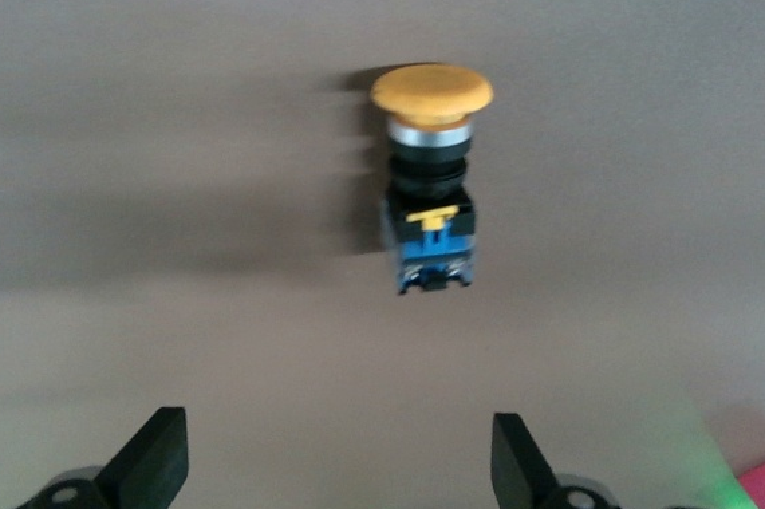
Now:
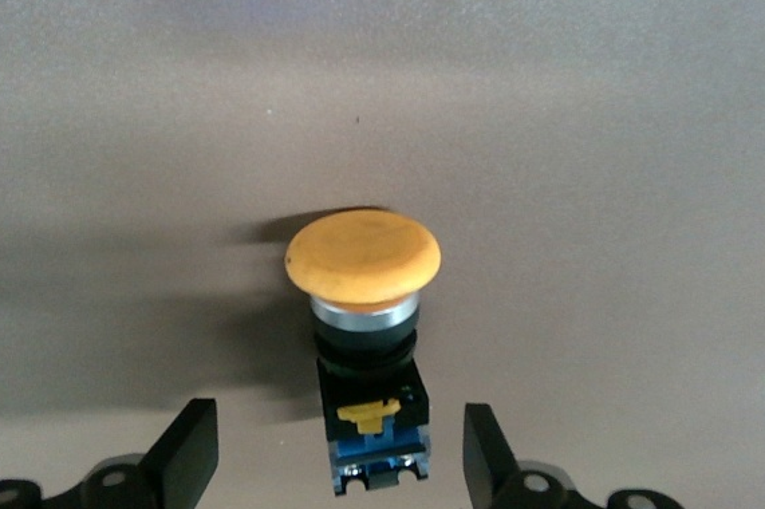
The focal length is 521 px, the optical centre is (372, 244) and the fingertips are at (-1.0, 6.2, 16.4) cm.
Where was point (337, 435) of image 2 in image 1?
[404, 239]
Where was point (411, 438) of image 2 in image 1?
[461, 247]
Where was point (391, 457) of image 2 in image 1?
[444, 263]
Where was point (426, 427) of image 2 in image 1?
[472, 238]
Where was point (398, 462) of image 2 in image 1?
[448, 272]
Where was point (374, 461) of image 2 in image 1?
[431, 265]
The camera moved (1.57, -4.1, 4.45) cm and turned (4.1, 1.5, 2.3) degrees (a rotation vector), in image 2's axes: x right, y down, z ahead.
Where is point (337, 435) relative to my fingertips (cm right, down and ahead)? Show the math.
In image 1: (404, 239)
Lens distortion: small
Without the rotation = (404, 239) rotated by (-4.1, -1.5, -2.3) degrees = (391, 275)
Parallax in y = 275 - 435 = -160 px
Pixels from centre = 275 - 244 = 31 px
Depth = (focal length × move down - pixels from centre × move ahead) / parallax = (521 × (-4.1) - 31 × 4.45) / (-160) = (-2136.1 - 137.95) / (-160) = -2274.05 / (-160) = 14.2 cm
Right of the camera = (x - centre x) × depth / focal length = (337 - 372) × 14.2 / 521 = -1.0 cm
Down from the camera = (y - centre y) × depth / focal length = (435 - 244) × 14.2 / 521 = 5.2 cm
Offset = (right, down, depth) - fingertips = (-1.0, 5.2, 14.2) - (-1.0, 6.2, 16.4) = (0.0, -1.0, -2.2) cm
Is that point where the fingertips would close? maybe
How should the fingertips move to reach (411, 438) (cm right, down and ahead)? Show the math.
In image 1: (461, 247)
Lens distortion: small
Without the rotation = (461, 247) rotated by (-4.1, -1.5, -2.3) degrees = (448, 281)
Parallax in y = 281 - 438 = -157 px
Pixels from centre = 281 - 244 = 37 px
Depth = (focal length × move down - pixels from centre × move ahead) / parallax = (521 × (-4.1) - 37 × 4.45) / (-157) = (-2136.1 - 164.65) / (-157) = -2300.75 / (-157) = 14.7 cm
Right of the camera = (x - centre x) × depth / focal length = (411 - 372) × 14.7 / 521 = 1.1 cm
Down from the camera = (y - centre y) × depth / focal length = (438 - 244) × 14.7 / 521 = 5.5 cm
Offset = (right, down, depth) - fingertips = (1.1, 5.5, 14.7) - (-1.0, 6.2, 16.4) = (2.1, -0.7, -1.7) cm
Is that point where the fingertips would close? maybe
